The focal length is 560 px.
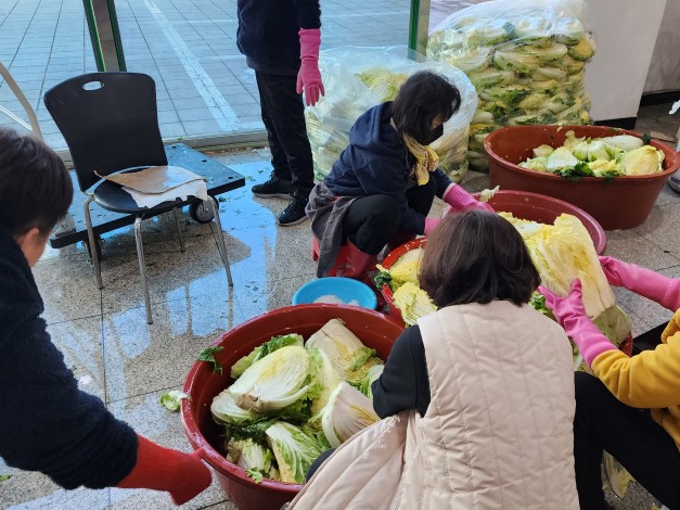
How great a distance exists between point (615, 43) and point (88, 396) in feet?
15.3

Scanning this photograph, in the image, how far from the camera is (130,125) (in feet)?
9.04

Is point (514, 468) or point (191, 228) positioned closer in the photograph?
point (514, 468)

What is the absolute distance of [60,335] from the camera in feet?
8.24

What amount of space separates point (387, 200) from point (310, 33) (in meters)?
1.07

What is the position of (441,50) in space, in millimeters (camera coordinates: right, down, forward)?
(747, -1495, 4093)

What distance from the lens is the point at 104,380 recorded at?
2274mm

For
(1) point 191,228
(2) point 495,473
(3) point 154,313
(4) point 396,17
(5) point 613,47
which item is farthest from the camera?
(4) point 396,17

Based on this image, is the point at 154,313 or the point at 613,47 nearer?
the point at 154,313

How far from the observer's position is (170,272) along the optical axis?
2956 millimetres

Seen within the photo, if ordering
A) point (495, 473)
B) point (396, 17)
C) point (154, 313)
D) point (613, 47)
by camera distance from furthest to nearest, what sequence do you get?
point (396, 17), point (613, 47), point (154, 313), point (495, 473)

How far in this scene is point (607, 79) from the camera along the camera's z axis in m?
4.59

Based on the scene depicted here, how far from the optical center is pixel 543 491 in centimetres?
111

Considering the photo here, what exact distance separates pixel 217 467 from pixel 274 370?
387 millimetres

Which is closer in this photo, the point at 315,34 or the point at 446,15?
the point at 315,34

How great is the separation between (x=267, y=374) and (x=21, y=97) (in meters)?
1.61

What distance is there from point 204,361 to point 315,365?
366 millimetres

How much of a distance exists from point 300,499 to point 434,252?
61 centimetres

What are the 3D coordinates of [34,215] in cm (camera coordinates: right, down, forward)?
(-60, -8, 115)

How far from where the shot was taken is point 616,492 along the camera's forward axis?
5.74ft

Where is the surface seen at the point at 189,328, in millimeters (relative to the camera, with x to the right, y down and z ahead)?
(-668, 326, 2555)

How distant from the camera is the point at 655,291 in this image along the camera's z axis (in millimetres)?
1858

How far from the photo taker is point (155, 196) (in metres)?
2.57
